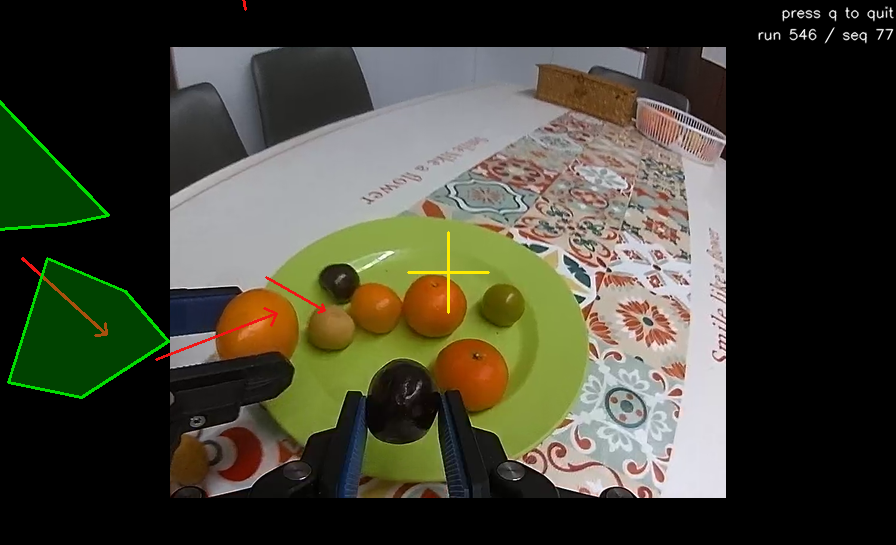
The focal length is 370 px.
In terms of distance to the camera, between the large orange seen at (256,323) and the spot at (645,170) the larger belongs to the spot at (645,170).
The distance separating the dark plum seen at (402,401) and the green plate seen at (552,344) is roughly 13.9 cm.
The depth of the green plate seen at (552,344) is 22.2 cm.
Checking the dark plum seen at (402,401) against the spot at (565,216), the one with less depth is the dark plum seen at (402,401).
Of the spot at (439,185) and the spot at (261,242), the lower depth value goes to the spot at (261,242).
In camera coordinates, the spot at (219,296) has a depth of 11.9 cm.
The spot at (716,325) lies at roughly 27.2 cm from the camera.
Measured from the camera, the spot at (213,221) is 33.7 cm away.
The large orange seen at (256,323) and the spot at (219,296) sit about 2.4 cm from each other.
